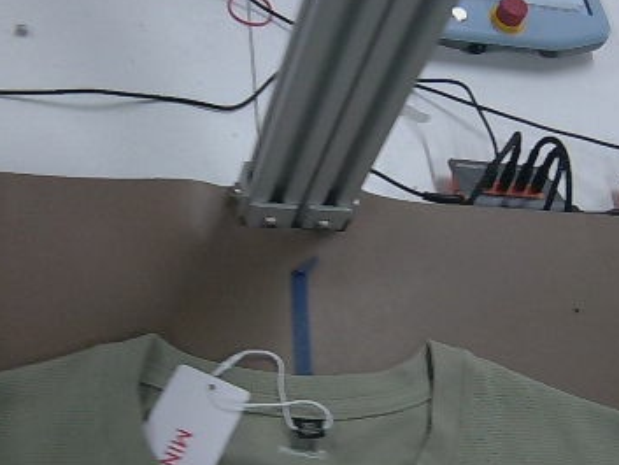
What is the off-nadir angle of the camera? 37°
